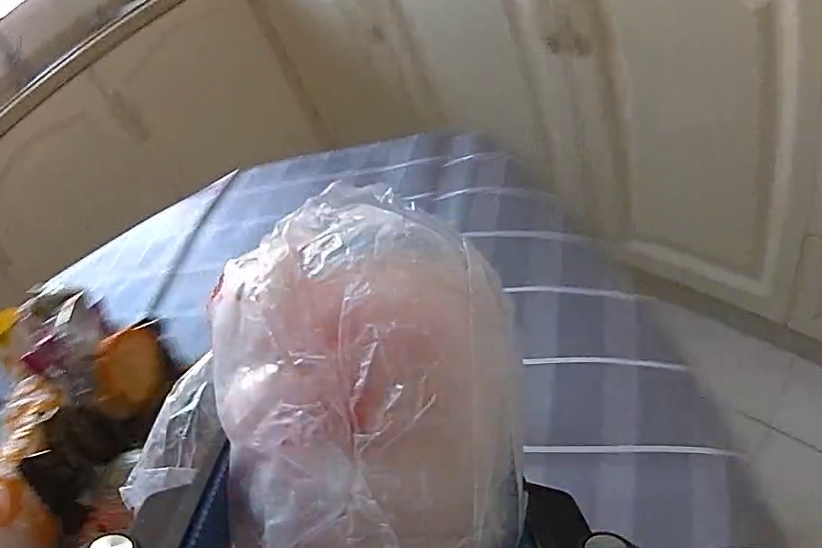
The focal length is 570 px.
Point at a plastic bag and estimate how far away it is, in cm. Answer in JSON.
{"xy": [368, 370], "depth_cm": 9.2}
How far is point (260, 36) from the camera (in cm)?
128.1
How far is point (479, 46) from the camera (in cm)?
88.7
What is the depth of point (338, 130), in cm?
146.2
